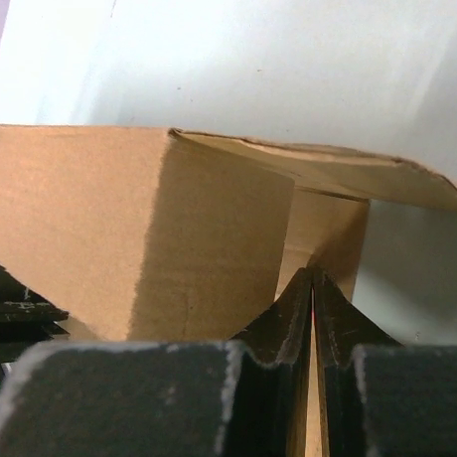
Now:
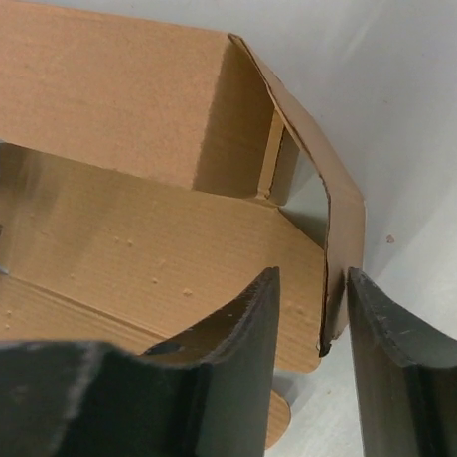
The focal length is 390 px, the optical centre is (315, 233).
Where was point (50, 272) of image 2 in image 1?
hidden
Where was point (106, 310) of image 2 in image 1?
hidden
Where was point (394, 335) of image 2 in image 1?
on the gripper
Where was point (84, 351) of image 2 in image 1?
on the gripper
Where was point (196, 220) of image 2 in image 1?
hidden
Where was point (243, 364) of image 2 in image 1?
on the gripper
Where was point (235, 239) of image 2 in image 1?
hidden
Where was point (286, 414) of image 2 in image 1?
out of view
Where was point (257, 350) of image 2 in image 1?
on the gripper
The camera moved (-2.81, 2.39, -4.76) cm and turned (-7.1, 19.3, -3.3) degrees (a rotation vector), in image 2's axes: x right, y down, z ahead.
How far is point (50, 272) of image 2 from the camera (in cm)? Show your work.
Same point in image 1: hidden, so can't triangulate
Estimated depth ~ 22.2 cm
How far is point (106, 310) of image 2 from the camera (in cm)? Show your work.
Same point in image 1: hidden, so can't triangulate
Estimated depth ~ 21.3 cm
